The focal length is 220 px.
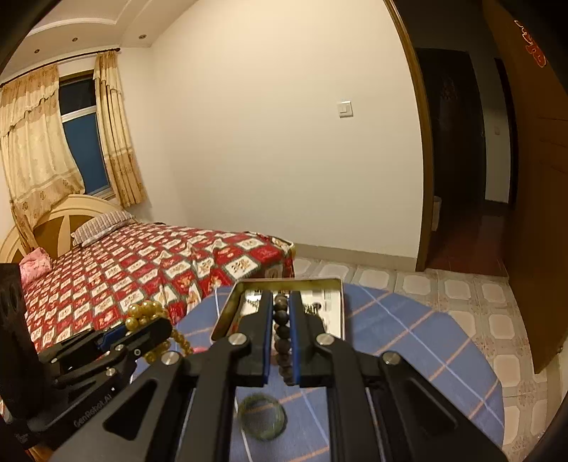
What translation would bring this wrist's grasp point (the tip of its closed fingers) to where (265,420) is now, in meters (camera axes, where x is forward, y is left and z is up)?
(0.074, 0.016, -0.185)

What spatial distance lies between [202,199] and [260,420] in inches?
84.63

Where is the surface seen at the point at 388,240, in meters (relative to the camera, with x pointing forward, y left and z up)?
(1.300, -0.731, 0.017)

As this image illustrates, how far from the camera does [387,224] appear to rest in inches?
49.52

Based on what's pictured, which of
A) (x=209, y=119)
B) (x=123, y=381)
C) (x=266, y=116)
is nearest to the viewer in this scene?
(x=123, y=381)

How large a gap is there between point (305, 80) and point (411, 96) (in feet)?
2.161

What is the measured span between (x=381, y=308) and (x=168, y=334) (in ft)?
1.074

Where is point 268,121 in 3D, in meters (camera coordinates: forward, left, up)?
(1.349, 0.059, 0.847)

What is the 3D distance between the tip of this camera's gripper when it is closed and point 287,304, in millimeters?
11

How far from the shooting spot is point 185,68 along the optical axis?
4.720 feet

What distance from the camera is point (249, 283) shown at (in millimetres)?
412

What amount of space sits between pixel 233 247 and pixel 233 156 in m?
1.221

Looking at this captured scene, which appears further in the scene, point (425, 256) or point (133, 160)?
point (133, 160)

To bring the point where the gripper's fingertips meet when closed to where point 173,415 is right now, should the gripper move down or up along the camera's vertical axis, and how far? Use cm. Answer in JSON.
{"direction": "down", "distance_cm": 1.8}

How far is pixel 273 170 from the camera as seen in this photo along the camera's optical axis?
4.999 feet

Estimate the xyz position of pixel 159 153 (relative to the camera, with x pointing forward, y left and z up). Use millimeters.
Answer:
(2031, 1318, 998)

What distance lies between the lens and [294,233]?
1.692 meters

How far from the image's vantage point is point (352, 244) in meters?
1.464

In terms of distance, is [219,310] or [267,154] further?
[267,154]

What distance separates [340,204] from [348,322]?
3.791 ft

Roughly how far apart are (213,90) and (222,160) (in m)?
0.645

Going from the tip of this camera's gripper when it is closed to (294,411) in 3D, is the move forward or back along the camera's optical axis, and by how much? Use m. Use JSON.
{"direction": "forward", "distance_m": 0.083}

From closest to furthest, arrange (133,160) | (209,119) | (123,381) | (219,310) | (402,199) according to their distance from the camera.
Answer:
1. (123,381)
2. (219,310)
3. (402,199)
4. (209,119)
5. (133,160)

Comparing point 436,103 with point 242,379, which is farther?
point 436,103

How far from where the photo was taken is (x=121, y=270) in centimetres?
71.4

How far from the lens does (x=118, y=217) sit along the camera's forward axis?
4.974 ft

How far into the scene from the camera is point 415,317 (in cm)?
28.7
